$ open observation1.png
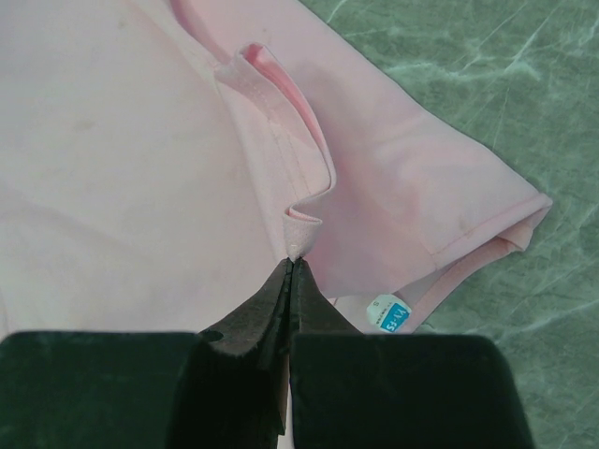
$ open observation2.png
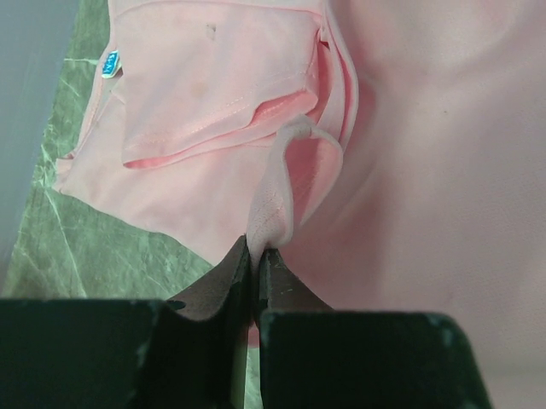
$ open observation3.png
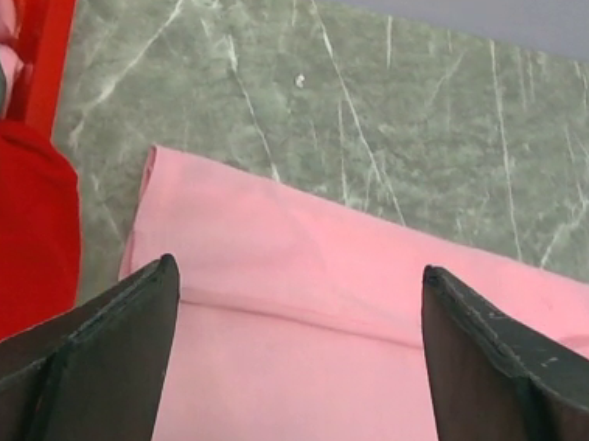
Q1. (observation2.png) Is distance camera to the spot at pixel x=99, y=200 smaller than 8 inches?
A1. No.

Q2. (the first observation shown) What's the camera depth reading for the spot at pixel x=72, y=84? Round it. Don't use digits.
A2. Eleven inches.

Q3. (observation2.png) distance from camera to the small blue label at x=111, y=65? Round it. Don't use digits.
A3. Eleven inches.

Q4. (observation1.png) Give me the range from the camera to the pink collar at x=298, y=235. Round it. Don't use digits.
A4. Six inches.

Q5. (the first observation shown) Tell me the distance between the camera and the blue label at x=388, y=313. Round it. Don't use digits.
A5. Ten inches.

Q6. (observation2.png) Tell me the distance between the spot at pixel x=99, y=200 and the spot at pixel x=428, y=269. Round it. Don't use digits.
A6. Ten inches.

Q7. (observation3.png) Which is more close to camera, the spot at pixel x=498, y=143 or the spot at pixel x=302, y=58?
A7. The spot at pixel x=302, y=58.

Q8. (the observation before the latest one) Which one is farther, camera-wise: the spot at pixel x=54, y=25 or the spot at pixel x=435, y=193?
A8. The spot at pixel x=54, y=25.

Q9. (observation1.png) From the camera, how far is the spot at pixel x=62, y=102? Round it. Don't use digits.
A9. Eleven inches.

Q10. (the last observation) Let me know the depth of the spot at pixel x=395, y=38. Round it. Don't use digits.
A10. Twenty-three inches.

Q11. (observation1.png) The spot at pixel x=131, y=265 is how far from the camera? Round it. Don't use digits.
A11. Eleven inches.

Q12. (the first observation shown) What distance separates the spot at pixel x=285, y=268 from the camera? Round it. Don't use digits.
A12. Five inches.

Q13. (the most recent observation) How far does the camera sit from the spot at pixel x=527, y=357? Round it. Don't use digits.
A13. Three inches.

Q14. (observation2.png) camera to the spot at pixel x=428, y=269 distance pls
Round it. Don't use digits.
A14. Seven inches.

